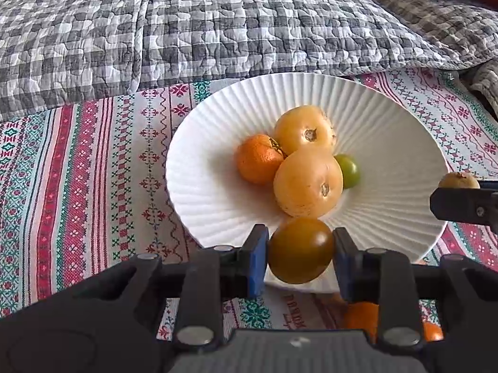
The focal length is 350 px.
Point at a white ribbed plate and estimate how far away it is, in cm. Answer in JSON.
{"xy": [402, 164], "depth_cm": 28.1}
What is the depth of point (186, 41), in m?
0.351
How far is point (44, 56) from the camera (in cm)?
29.4
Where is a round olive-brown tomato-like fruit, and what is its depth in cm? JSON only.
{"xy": [300, 248], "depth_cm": 13.6}
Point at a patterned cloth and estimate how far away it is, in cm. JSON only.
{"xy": [42, 200], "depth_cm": 23.8}
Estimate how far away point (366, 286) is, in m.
0.099
